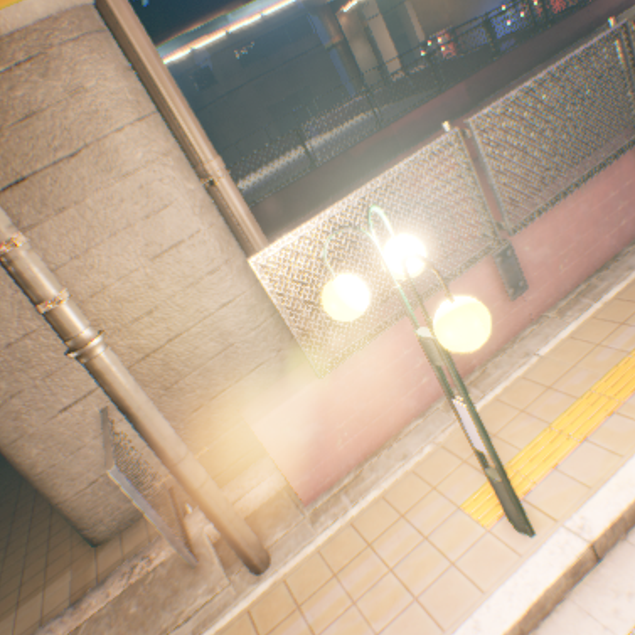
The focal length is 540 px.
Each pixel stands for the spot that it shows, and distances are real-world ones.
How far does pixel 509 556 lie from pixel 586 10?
21.0 meters

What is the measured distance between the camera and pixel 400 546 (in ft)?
13.2

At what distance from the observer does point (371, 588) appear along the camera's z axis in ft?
12.6

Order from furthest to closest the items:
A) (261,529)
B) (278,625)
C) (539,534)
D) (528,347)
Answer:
(528,347) → (261,529) → (278,625) → (539,534)

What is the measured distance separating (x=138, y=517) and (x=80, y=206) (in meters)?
3.27

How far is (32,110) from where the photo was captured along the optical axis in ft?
16.1

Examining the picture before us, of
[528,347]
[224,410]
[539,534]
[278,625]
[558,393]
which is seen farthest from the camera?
[224,410]

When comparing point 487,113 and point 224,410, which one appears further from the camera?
point 224,410

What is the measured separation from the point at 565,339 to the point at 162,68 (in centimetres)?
489

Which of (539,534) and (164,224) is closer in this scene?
(539,534)

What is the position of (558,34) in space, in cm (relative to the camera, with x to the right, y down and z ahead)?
(834, -974, 1811)

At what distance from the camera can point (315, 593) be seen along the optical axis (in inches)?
160

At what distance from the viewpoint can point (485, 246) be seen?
498cm

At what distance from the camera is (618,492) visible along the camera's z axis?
137 inches

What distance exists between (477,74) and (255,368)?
1509 cm

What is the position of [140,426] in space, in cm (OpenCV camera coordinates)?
(-125, 79, 394)

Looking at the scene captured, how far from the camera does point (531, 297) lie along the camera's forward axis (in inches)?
218

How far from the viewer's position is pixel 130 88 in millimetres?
5213

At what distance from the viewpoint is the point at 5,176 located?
492 cm

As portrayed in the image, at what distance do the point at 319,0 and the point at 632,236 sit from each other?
34.7 meters

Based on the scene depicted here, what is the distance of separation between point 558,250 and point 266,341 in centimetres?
331

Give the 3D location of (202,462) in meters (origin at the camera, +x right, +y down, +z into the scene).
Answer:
(-1.25, 1.61, 6.06)

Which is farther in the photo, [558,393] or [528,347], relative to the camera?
[528,347]
